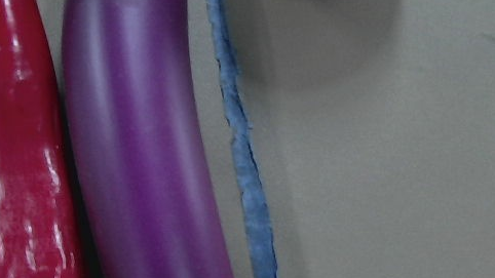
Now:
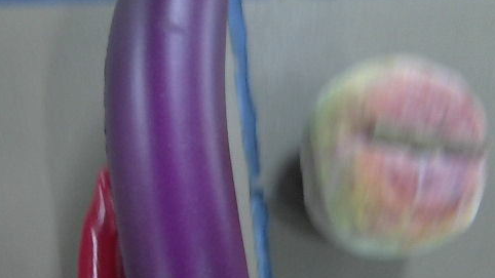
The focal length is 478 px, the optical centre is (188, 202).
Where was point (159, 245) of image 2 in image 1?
moved
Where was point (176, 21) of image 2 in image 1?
moved
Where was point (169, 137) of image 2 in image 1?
moved
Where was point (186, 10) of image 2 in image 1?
moved
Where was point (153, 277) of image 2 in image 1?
moved
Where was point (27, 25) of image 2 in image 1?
out of view
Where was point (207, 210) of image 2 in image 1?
moved
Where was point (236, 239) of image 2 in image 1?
moved
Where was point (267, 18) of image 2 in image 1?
out of view
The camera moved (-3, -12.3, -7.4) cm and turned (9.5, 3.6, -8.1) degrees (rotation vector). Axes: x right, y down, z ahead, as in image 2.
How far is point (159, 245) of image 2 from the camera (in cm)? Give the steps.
Same point in image 1: it moved, so can't triangulate
Estimated depth ~ 14.3 cm
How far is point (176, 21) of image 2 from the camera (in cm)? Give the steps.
Same point in image 1: it moved, so can't triangulate
Estimated depth ~ 15.3 cm
